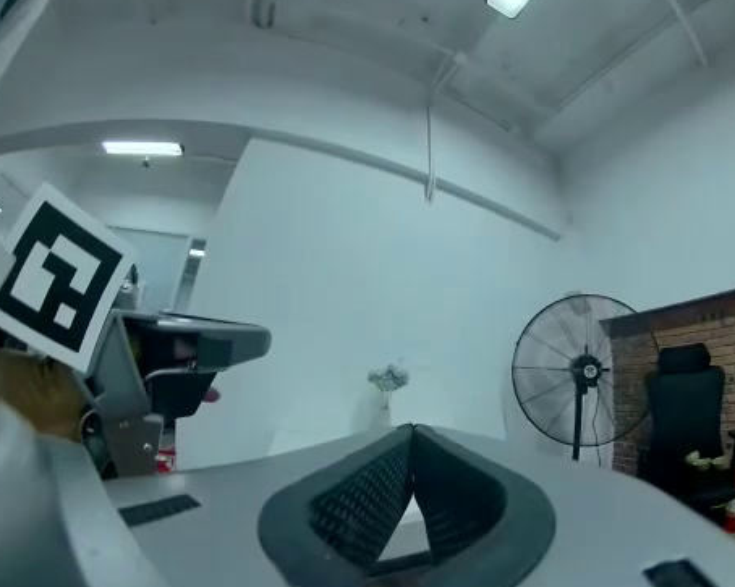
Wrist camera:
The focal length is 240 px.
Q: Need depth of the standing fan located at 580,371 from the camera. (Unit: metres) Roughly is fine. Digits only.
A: 0.88
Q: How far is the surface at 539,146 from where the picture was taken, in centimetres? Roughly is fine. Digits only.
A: 177
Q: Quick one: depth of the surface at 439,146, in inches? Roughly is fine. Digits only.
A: 56
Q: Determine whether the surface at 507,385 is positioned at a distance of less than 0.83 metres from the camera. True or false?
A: False
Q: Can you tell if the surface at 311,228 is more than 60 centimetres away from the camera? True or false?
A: True
